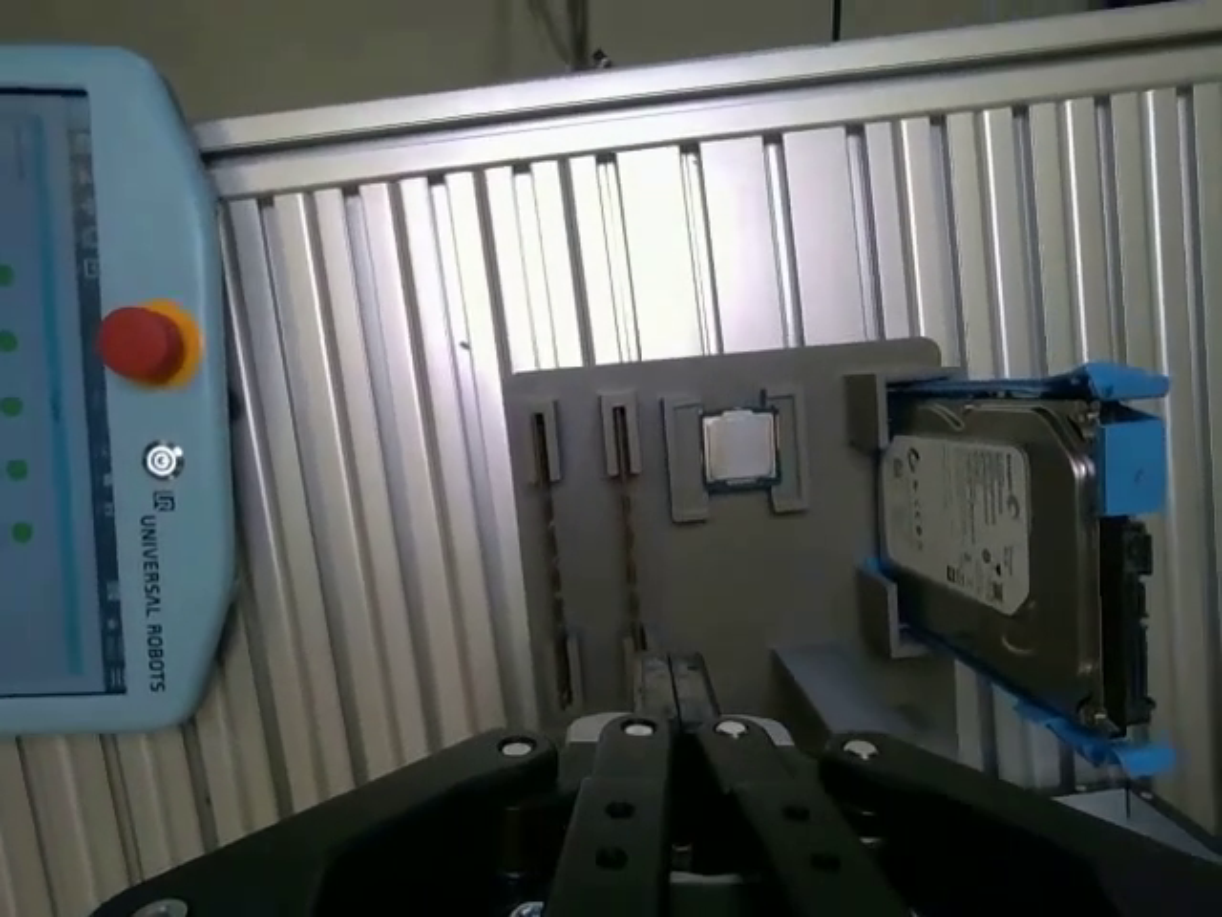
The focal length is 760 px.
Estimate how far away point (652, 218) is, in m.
0.354
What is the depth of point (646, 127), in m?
0.348
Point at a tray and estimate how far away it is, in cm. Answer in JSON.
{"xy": [764, 591], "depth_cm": 36.3}
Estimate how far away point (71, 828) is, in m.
0.371
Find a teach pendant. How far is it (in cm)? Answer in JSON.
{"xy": [86, 381], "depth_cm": 32.2}
